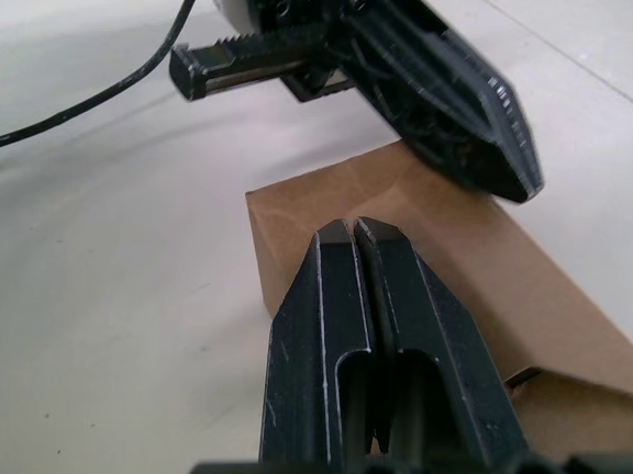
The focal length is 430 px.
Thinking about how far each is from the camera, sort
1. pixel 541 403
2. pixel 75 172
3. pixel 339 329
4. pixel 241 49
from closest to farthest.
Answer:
pixel 339 329 → pixel 541 403 → pixel 241 49 → pixel 75 172

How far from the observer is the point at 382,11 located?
4.75 inches

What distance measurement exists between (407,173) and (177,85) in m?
0.071

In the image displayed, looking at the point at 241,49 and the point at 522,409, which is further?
the point at 241,49

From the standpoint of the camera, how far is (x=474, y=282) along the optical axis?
0.104 metres

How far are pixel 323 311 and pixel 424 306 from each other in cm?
1.6

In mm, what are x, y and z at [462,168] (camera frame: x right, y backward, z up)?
(41, -121, 19)

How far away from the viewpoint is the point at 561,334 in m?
0.092

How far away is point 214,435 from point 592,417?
0.371 ft

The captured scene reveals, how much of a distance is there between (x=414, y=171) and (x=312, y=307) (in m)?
0.077

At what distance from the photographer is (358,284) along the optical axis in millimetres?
71

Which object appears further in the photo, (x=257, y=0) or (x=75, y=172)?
(x=75, y=172)

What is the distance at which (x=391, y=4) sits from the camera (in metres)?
0.120

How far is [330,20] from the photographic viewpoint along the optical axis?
128 mm

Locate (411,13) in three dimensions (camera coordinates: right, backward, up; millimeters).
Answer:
(27, -121, 64)

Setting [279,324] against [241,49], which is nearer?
[279,324]

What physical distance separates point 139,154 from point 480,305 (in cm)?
18.5

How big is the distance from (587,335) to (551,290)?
12mm

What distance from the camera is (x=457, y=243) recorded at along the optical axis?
113mm

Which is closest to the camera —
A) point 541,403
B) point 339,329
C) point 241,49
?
point 339,329

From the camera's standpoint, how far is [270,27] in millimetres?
142

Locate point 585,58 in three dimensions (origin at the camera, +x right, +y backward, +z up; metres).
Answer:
(0.176, -0.277, 0.117)

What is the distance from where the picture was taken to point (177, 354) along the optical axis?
0.163 meters
